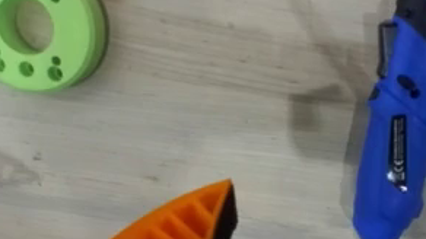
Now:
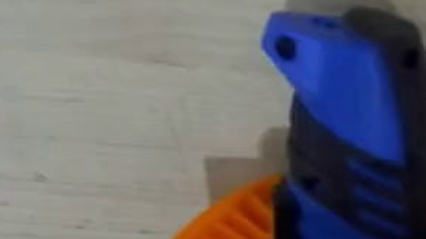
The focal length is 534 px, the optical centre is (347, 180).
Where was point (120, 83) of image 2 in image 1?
out of view
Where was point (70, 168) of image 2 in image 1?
[249, 21]
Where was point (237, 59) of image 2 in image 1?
out of view
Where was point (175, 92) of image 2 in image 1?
out of view
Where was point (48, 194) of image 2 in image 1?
[232, 37]
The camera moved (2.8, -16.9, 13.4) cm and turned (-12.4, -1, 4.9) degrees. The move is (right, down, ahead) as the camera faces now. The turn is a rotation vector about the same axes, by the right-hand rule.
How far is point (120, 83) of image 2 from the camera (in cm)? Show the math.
In image 1: out of view, so can't triangulate
Depth ≈ 17.5 cm
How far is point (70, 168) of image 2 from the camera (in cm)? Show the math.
In image 1: (249, 21)
Lens distortion: small
Corrected for the turn = (249, 21) rotated by (12.4, 1, -4.9) degrees = (230, -105)
Parallax in y = -105 − 168 = -273 px
Pixels from centre = -105 − 180 = -285 px
Depth = (focal length × move down − pixels from centre × move ahead) / parallax = (534 × (-16.9) − (-285) × 13.4) / (-273) = (-9024.6 − (-3819)) / (-273) = -5205.6 / (-273) = 19.1 cm
